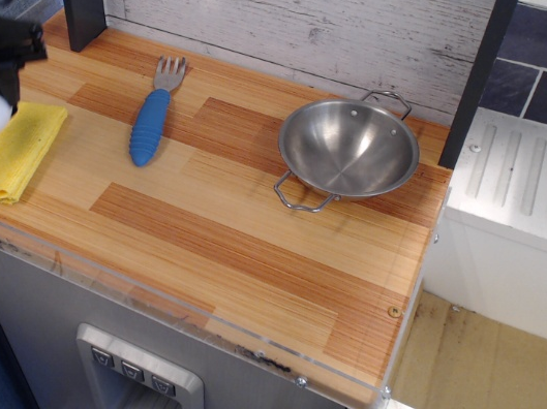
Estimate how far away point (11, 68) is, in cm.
41.8
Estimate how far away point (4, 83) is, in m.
0.430
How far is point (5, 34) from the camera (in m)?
0.408
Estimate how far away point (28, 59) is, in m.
0.428
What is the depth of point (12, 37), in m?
0.408
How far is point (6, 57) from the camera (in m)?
0.417
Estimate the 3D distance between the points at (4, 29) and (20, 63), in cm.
2.8
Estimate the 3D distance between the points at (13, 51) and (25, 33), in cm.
1.8
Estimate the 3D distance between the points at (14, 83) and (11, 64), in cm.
1.9
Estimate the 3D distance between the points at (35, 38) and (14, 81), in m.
0.038
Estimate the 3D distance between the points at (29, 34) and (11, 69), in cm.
2.8
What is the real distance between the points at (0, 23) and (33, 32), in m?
0.023
